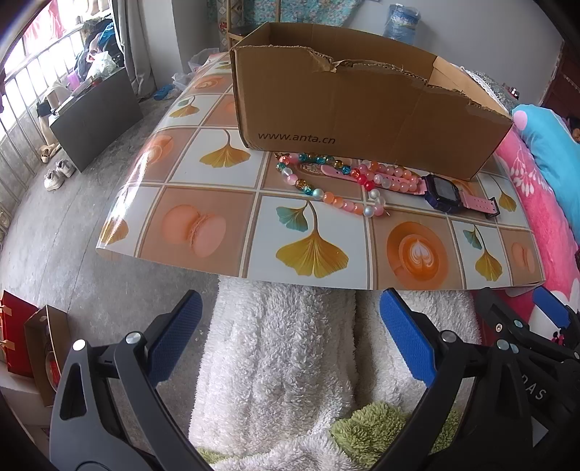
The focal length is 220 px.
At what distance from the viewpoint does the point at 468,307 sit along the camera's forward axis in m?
0.165

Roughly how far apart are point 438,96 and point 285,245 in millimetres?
203

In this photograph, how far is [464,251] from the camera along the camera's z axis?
179mm

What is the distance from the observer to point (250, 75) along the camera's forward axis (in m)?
0.152

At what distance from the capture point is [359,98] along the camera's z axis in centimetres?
16.4

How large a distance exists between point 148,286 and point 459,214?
798 millimetres

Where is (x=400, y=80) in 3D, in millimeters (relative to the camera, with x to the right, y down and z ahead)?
(92, -128, 141)

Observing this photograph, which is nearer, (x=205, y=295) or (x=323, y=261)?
(x=323, y=261)

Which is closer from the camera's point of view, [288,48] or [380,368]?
[288,48]

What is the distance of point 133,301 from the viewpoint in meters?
0.571

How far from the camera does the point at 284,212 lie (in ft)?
0.628

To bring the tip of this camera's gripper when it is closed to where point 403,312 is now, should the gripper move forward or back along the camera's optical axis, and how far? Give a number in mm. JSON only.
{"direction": "back", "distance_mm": 44}

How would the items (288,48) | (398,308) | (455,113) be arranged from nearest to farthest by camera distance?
(398,308) → (288,48) → (455,113)

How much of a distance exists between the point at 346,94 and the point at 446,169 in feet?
0.551

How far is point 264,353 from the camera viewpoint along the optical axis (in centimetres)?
15.9

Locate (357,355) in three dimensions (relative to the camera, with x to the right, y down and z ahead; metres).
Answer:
(0.071, 0.134, 0.204)

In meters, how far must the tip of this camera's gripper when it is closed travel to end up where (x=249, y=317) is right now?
0.067

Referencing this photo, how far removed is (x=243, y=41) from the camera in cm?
14.2

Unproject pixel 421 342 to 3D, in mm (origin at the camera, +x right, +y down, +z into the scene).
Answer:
(50, 43, 67)

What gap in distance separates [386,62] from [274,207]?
1.153ft

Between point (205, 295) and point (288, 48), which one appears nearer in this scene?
point (288, 48)

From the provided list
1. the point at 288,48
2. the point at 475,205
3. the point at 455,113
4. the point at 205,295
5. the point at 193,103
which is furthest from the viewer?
the point at 205,295

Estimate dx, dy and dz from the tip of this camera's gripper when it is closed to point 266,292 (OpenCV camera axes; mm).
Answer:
(-21, 17, 52)

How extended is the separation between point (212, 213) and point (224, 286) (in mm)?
78

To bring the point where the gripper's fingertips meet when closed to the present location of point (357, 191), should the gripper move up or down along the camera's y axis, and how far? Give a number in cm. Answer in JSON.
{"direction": "up", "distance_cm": 7.3}

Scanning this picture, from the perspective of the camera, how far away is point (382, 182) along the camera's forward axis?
20.5 cm

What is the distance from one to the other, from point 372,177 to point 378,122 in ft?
0.183
